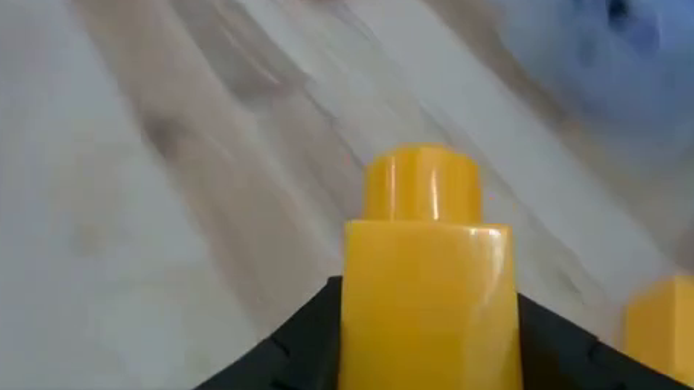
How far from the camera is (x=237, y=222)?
0.642ft

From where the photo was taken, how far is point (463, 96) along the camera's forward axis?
0.248m

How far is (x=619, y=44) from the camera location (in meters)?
0.233

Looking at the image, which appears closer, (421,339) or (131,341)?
(421,339)

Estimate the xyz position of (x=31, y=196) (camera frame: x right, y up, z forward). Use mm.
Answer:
(-124, -1, 192)

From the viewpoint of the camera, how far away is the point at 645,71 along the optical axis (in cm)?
22.7

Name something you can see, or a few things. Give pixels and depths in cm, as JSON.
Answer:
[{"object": "yellow peg block", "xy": [427, 312], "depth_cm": 7.9}]

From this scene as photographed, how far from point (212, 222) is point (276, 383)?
142 mm

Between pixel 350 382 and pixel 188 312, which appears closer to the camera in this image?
pixel 350 382

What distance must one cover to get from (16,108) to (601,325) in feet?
0.872

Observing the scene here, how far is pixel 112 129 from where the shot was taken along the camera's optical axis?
213 millimetres

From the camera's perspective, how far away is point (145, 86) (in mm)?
228

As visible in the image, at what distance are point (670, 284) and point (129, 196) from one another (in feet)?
0.704

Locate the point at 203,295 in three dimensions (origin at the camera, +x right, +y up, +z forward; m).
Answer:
(-0.053, -0.038, 0.178)

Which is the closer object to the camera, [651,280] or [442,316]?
[442,316]

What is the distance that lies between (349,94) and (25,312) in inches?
6.36

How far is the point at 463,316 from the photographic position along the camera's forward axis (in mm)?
79

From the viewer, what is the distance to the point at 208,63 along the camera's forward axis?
9.47 inches
